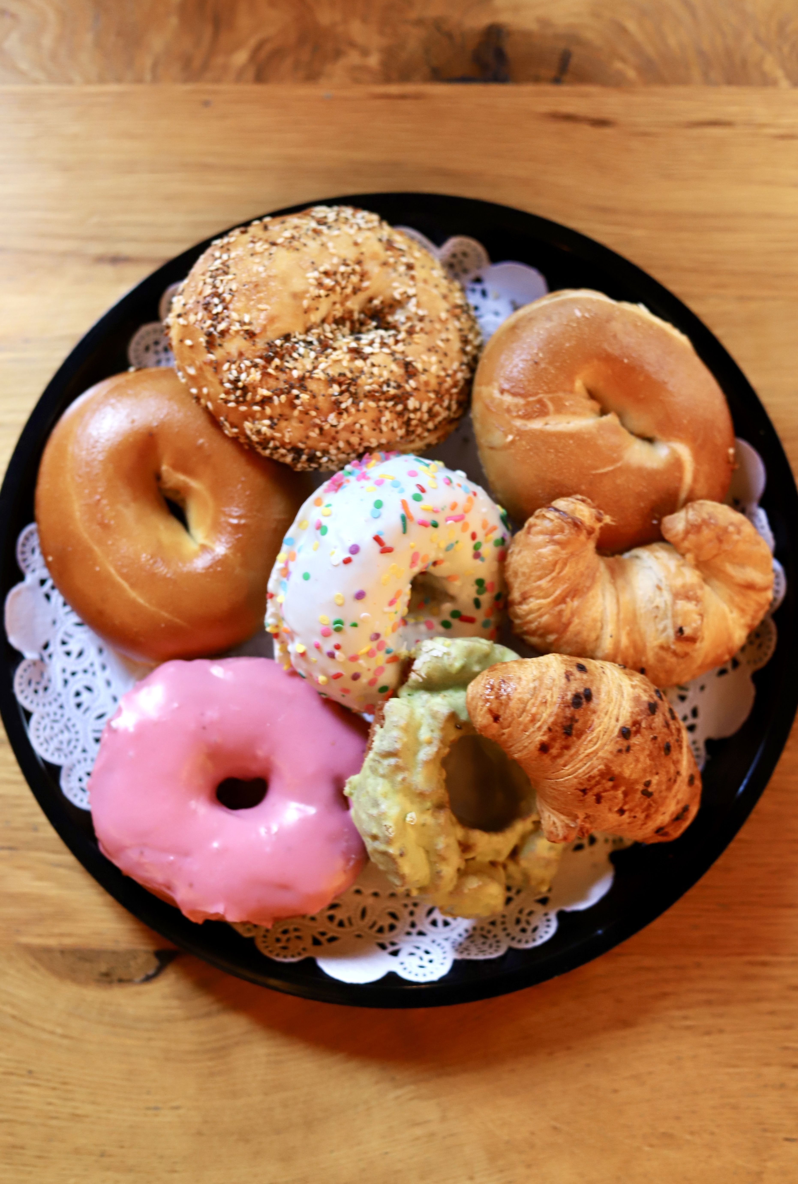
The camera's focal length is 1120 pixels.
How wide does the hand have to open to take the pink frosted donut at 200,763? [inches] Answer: roughly 4.3 inches
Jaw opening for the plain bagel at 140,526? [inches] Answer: roughly 3.9 inches
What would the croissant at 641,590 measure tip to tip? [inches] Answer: roughly 3.8 inches
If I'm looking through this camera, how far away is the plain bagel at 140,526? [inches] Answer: roughly 17.2 inches
